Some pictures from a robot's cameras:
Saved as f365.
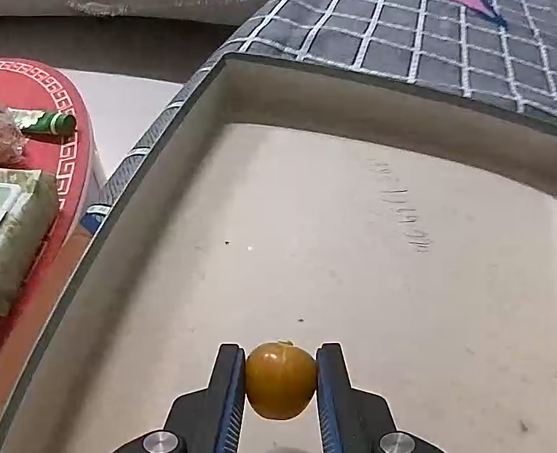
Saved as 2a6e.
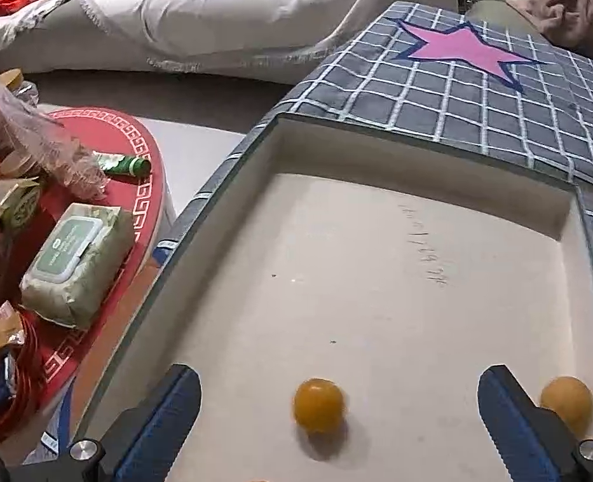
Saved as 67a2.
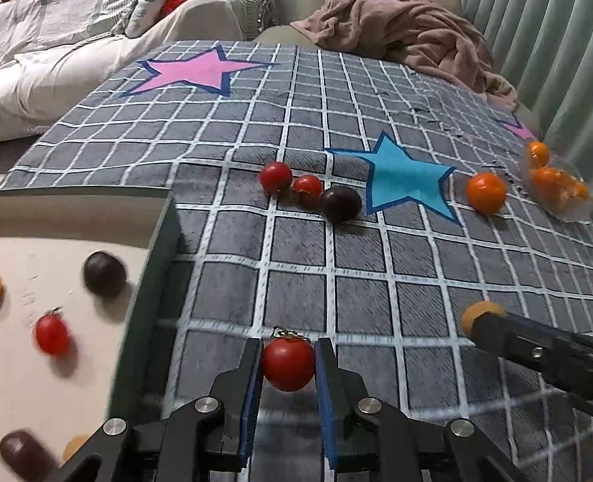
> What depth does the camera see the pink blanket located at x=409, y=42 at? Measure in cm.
The pink blanket located at x=409, y=42 sits about 74 centimeters away.
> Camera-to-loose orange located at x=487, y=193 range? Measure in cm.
Its depth is about 23 centimeters.
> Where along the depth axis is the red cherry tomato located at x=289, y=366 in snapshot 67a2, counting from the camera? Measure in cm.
About 11 centimeters from the camera.
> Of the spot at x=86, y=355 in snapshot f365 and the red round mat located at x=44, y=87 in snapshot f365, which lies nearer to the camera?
The spot at x=86, y=355 in snapshot f365, by the look of it.
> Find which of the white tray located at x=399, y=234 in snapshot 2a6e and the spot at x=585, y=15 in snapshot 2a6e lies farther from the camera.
I'd go with the spot at x=585, y=15 in snapshot 2a6e.
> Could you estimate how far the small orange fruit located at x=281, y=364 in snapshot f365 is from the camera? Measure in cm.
It's roughly 11 centimeters from the lens.
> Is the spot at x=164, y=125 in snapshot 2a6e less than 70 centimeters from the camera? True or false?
False
